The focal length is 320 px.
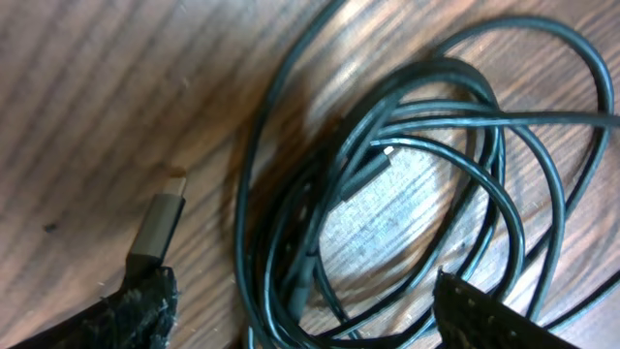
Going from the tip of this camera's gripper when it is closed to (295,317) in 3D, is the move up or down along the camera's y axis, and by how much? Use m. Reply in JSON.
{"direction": "down", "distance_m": 0.020}

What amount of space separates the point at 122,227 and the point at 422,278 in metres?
0.128

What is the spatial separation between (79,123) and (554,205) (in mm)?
187

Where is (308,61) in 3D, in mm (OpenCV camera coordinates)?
(-1, -37, 103)

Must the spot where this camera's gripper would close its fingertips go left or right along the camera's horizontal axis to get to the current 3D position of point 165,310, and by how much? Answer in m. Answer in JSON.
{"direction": "left", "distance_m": 0.040}

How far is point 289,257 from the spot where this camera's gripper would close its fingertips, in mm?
22

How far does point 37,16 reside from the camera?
8.5 centimetres

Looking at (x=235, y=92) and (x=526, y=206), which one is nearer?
(x=235, y=92)

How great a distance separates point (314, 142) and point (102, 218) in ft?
0.261

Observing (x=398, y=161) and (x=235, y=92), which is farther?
(x=398, y=161)

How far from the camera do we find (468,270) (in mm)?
148

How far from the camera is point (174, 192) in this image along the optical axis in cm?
10.4

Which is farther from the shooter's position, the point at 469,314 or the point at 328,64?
the point at 328,64

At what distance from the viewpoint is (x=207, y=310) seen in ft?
0.439

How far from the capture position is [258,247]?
119 mm

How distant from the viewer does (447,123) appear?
11.1 centimetres

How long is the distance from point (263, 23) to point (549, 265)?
17.0 cm

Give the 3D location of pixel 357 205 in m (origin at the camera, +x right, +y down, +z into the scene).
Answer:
(0.019, 0.012, 0.127)

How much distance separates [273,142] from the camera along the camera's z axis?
0.111m

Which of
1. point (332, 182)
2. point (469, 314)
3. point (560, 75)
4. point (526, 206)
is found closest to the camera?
point (469, 314)

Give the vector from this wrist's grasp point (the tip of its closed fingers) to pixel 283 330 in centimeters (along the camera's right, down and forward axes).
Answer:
(-0.9, 2.4, 2.2)

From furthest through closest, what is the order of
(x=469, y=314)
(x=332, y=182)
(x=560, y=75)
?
(x=560, y=75) > (x=332, y=182) > (x=469, y=314)

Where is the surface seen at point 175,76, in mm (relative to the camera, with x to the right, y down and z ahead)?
(-42, -31, 97)

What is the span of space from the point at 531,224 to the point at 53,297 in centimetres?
20.7

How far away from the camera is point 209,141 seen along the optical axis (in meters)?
0.107

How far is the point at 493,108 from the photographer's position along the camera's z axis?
111mm
